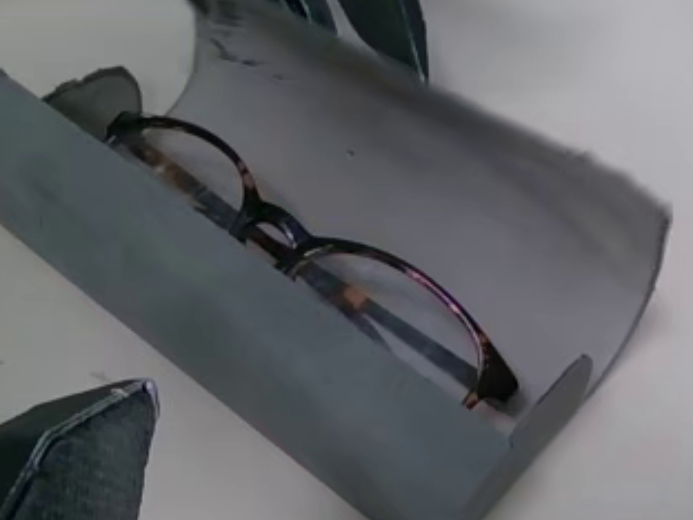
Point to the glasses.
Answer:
[312, 258]

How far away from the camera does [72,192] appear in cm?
20.6

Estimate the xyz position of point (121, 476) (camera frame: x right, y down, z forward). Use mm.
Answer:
(-23, 22, 89)

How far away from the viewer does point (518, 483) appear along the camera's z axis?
0.19 meters

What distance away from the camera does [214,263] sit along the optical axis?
0.19m

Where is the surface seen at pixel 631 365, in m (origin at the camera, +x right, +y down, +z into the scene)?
(0.071, 0.026, 0.213)

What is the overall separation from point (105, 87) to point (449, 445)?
0.16 m

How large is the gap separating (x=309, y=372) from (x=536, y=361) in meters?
0.07

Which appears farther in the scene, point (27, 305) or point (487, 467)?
point (27, 305)

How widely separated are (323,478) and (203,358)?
0.125 feet

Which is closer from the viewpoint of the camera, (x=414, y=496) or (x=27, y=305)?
(x=414, y=496)

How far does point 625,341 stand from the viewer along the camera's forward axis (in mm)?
217

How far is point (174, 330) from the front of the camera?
0.20m

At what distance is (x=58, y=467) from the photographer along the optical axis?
0.07m

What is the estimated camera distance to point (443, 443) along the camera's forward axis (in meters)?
0.16

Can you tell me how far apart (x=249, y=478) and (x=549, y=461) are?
0.219 ft

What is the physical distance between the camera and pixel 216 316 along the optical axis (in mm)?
186
